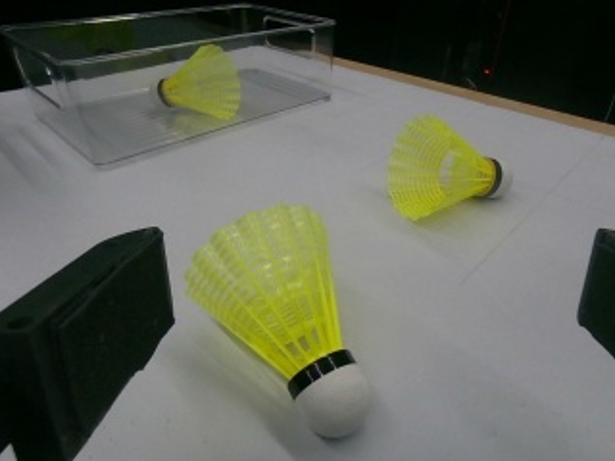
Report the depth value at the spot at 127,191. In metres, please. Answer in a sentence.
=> From where the picture was taken, the spot at 127,191 is about 0.292 metres away.
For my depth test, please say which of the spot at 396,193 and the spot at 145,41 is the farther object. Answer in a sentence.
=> Of the spot at 396,193 and the spot at 145,41, the more remote from the camera is the spot at 145,41.
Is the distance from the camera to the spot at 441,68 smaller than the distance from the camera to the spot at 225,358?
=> No
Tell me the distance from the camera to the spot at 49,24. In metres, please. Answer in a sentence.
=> The camera is separated from the spot at 49,24 by 0.386 metres.
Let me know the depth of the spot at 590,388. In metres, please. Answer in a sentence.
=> From where the picture was taken, the spot at 590,388 is about 0.161 metres away.
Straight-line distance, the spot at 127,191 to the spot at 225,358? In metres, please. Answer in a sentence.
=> Going straight from the spot at 127,191 to the spot at 225,358 covers 0.164 metres.
